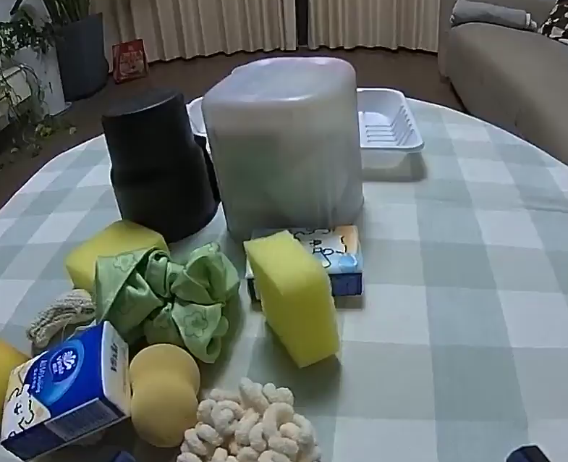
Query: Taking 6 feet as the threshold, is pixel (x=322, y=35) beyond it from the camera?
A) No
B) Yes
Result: B)
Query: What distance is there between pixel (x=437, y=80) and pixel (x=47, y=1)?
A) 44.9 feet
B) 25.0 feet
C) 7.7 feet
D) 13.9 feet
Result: C)
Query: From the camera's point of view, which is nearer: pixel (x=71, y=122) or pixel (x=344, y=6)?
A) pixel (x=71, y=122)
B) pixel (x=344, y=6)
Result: A)
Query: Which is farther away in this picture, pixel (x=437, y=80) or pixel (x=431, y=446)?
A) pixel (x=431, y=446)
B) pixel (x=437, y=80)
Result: B)
